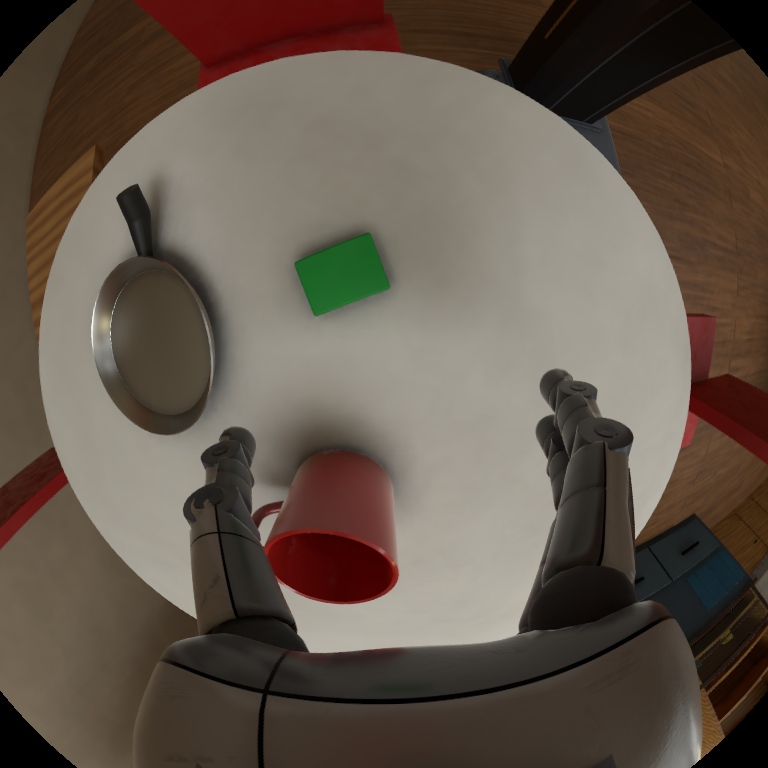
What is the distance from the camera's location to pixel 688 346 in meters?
0.22

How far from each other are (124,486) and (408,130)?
0.54 meters

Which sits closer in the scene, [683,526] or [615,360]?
[615,360]

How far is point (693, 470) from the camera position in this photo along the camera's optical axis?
1213 mm

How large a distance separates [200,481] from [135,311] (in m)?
0.20

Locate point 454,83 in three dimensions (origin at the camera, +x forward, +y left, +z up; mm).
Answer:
(148, -58, 247)

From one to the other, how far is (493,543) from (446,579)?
8.8 cm

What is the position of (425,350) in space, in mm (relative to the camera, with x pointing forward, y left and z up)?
(228, -32, 26)

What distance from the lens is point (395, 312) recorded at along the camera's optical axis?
218 mm

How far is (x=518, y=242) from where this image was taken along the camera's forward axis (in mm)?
197

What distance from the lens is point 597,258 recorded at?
197 millimetres

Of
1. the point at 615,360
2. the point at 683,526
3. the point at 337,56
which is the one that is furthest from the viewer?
the point at 683,526

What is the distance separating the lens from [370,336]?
22.5 cm

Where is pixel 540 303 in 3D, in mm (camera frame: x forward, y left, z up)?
(213, -128, 66)

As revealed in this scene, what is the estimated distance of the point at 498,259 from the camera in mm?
203

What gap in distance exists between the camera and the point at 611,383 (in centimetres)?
23.6

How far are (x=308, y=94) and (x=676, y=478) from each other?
2454 millimetres

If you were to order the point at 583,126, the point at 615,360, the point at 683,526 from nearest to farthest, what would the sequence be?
1. the point at 615,360
2. the point at 583,126
3. the point at 683,526

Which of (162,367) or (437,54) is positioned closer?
(162,367)

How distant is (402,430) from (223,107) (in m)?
0.34

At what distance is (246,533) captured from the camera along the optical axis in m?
0.07

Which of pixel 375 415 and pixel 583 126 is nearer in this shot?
pixel 375 415

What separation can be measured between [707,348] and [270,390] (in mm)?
1007
